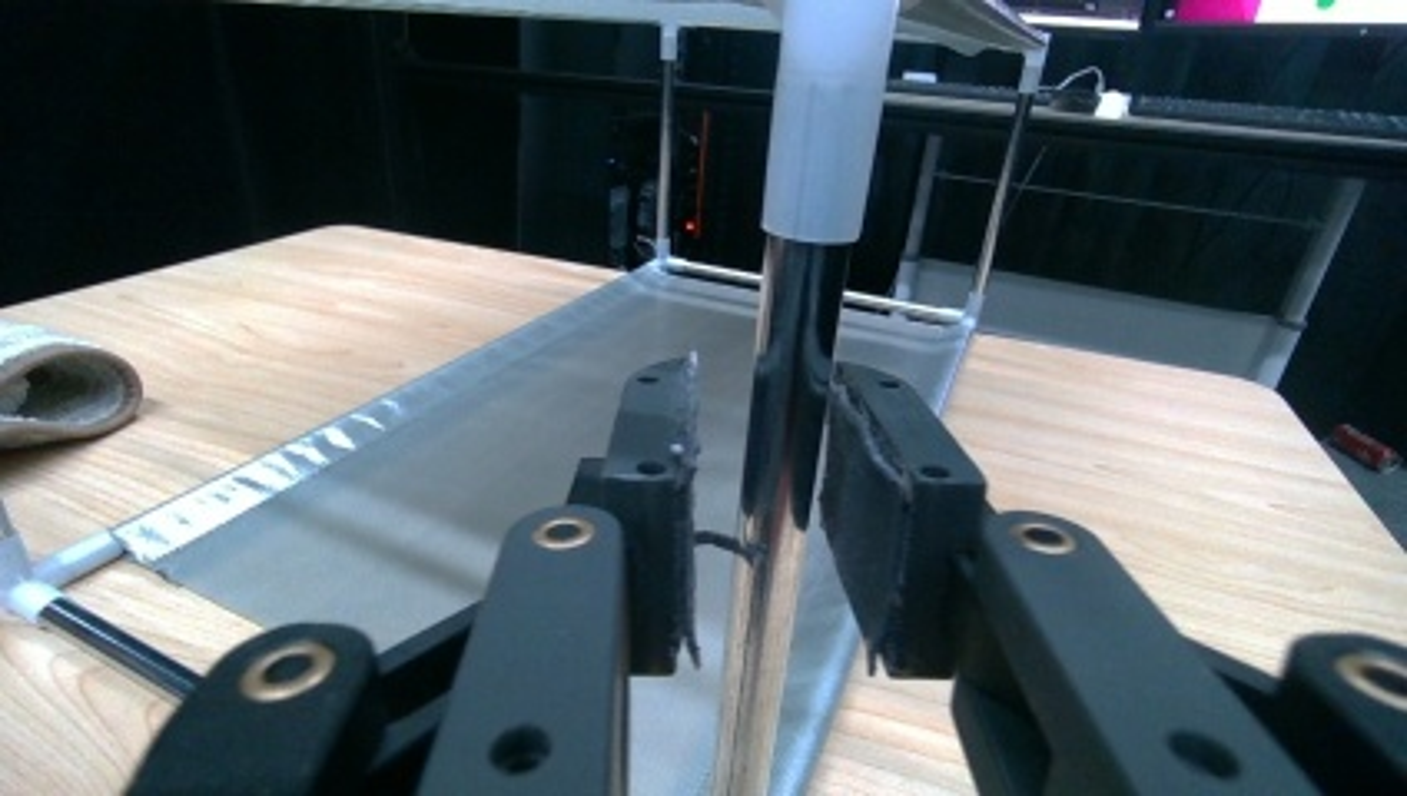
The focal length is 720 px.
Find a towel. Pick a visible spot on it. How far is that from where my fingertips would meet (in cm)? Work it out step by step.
Where the fingertips would meet: at (758, 440), depth: about 11.2 cm
Towel: at (71, 386), depth: about 35.5 cm
Forward = object depth - fingertip depth = 35.5 - 11.2 = 24.3 cm
Right of the fingertips: about -32.1 cm
Down from the fingertips: about -1.2 cm
Total distance = sqrt(forward^2 + right^2 + down^2) = sqrt(24.3^2 + (-32.1)^2 + (-1.2)^2) = 40.3 cm
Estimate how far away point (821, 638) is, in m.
0.25
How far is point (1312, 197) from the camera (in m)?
1.39
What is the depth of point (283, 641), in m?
0.06
